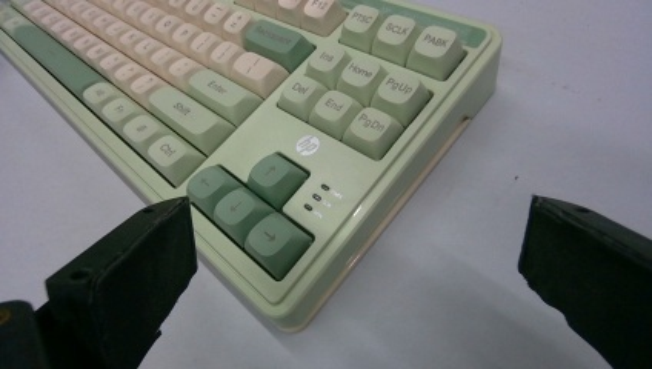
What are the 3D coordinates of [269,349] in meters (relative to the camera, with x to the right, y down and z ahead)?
(-0.020, 0.061, 0.122)

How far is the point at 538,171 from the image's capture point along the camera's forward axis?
14.1 cm

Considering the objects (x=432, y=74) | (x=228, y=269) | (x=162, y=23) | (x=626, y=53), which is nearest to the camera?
(x=228, y=269)

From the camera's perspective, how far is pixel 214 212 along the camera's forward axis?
123 mm

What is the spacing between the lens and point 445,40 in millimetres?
136

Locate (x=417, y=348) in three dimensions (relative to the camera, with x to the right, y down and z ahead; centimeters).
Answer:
(3.2, 5.6, 11.4)

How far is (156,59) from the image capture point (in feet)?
0.596

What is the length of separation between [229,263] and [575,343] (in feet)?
0.384

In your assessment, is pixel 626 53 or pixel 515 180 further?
pixel 626 53

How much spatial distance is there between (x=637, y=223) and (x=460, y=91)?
0.265 ft

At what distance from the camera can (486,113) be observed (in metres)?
0.162

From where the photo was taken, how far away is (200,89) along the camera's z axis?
0.160m

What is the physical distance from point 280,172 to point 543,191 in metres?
0.107

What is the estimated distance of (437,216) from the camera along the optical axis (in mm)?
138

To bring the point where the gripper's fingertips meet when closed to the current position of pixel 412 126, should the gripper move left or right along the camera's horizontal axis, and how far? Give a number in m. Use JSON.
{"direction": "right", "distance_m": 0.025}

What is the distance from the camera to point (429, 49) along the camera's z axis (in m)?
0.136

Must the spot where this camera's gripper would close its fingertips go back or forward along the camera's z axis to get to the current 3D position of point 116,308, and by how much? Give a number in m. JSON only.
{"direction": "back", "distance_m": 0.051}

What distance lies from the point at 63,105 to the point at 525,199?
24.3 cm

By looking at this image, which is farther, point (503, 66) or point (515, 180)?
point (503, 66)

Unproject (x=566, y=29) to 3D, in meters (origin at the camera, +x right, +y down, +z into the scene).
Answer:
(0.132, -0.085, 0.182)

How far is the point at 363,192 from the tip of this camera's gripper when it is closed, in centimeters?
1.2

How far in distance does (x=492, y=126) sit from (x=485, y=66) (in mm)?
30

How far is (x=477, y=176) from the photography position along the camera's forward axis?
0.145 metres

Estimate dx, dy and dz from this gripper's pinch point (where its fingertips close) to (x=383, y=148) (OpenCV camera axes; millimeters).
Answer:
(13, -20, 15)

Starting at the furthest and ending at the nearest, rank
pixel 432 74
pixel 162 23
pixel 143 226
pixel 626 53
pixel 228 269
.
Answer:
1. pixel 162 23
2. pixel 626 53
3. pixel 432 74
4. pixel 228 269
5. pixel 143 226

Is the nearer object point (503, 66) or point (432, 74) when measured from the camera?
point (432, 74)

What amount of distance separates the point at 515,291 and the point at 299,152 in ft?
0.313
